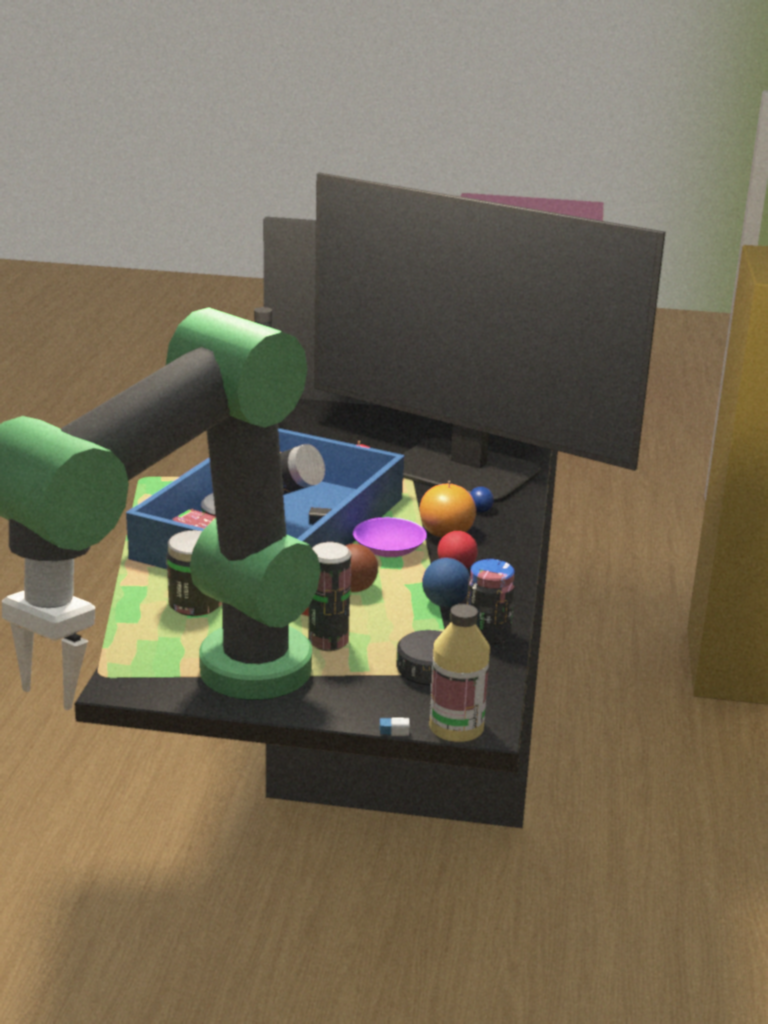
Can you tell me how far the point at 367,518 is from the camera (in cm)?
212.5

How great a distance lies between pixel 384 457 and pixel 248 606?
61.7cm

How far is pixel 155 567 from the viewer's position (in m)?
2.00

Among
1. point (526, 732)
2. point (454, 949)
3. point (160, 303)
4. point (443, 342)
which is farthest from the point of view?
point (160, 303)

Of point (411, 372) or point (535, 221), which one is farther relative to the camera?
point (411, 372)

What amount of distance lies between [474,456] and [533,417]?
0.472 feet

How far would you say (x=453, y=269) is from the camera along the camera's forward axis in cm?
221.5

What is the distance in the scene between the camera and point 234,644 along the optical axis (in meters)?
1.71

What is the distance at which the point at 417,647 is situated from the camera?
1.76m

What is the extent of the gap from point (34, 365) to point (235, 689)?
13.034 ft

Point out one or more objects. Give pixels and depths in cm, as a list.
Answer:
- ball (458, 548): 199.2 cm
- can (331, 599): 177.6 cm

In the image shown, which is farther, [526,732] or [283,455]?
[526,732]

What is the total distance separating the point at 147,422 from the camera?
145.6 centimetres

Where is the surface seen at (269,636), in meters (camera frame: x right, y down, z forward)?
(-0.138, 0.150, 1.703)

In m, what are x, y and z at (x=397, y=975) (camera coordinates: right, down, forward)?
(0.025, 0.844, 2.570)

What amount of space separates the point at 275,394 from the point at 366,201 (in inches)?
31.66

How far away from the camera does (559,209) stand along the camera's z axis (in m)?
5.32

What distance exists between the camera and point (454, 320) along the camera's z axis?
7.372ft
